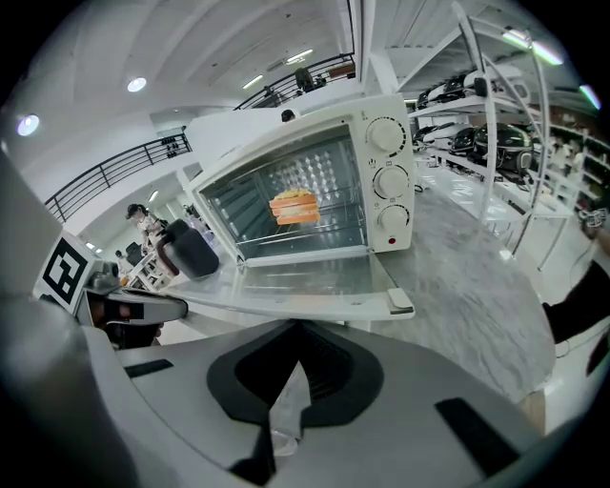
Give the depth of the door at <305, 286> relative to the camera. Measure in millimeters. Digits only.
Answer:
282
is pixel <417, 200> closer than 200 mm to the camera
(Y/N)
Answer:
N
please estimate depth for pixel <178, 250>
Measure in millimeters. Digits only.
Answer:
365
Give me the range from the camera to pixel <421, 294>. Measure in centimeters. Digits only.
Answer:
18.2
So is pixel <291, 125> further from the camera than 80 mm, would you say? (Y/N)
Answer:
Y
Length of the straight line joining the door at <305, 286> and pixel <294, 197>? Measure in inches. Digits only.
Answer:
7.1
